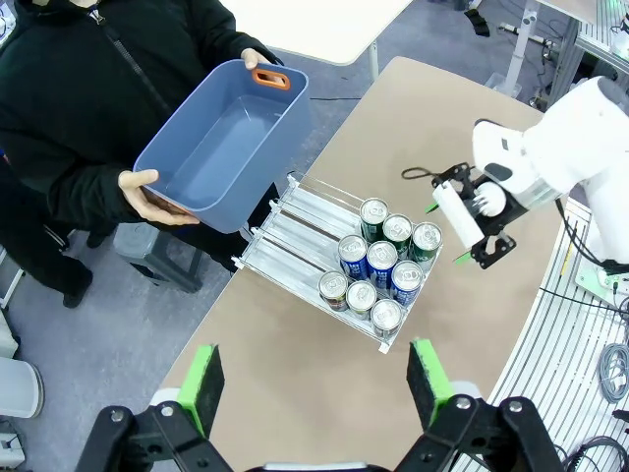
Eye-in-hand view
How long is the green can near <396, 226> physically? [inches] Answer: My estimate is 2.6 inches.
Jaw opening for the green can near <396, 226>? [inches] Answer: Around 1.7 inches, I'd say.
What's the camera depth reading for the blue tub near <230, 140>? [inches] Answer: Maybe 24.1 inches.
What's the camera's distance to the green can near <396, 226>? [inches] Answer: Looks like 23.6 inches.
